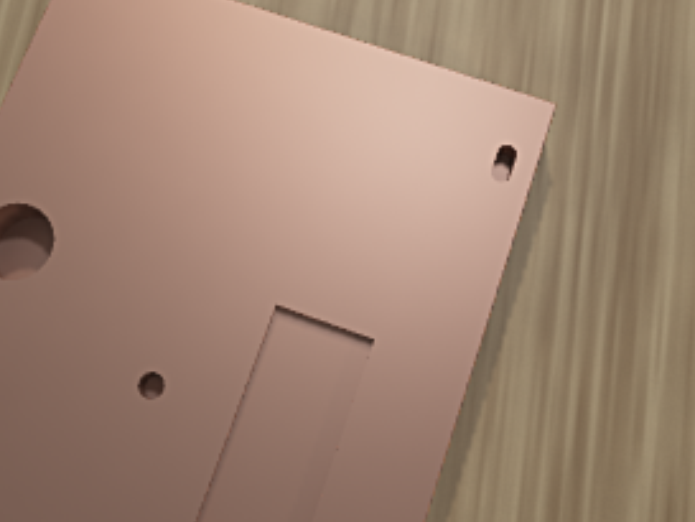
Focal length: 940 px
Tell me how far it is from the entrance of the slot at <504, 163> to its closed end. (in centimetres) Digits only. 1.0
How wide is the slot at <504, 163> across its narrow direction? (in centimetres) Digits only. 0.6
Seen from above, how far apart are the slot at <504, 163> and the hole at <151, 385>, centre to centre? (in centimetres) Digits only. 13.1
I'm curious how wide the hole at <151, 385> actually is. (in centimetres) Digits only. 0.8
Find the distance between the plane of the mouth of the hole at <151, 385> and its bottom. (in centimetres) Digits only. 1.1
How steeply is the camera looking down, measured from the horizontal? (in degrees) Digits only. 78
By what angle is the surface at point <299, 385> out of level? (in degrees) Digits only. 0
